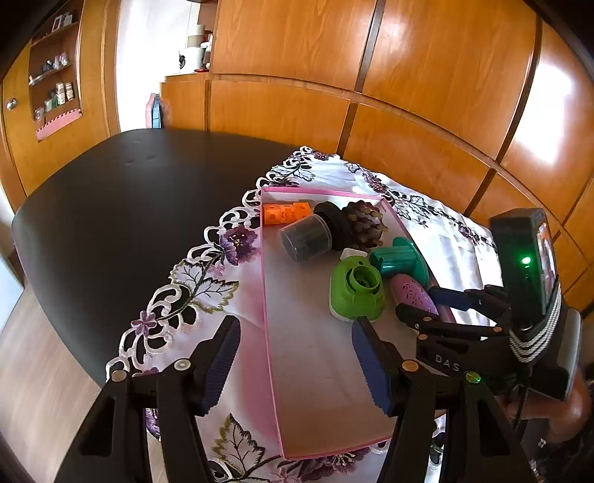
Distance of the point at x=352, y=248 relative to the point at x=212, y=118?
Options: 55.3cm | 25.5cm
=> 55.3cm
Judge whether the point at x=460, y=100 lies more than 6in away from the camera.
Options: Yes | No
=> Yes
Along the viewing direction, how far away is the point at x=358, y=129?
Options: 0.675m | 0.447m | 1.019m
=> 0.447m
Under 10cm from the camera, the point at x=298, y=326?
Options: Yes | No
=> No
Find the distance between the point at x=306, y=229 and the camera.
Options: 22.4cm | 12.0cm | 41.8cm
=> 22.4cm
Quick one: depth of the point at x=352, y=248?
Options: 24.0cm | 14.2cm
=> 24.0cm
